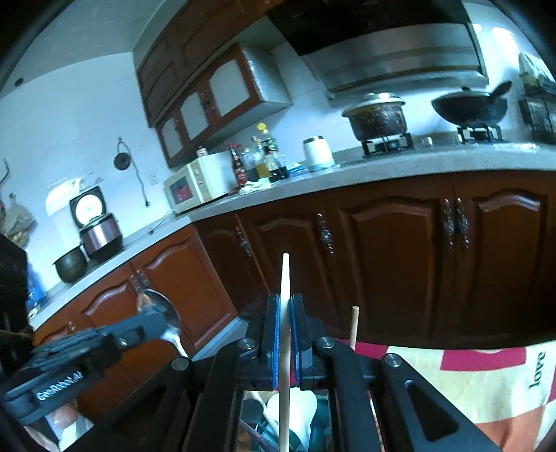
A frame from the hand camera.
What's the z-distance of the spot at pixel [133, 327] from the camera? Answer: 11.0 centimeters
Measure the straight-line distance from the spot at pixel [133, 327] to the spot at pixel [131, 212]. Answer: 154.7 centimeters
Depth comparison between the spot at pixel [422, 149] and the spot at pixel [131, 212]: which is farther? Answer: the spot at pixel [131, 212]
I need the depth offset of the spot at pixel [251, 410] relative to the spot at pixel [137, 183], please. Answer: -114.1 centimeters
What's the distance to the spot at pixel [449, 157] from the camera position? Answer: 35.9 centimeters
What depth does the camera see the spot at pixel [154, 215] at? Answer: 141.5 centimeters
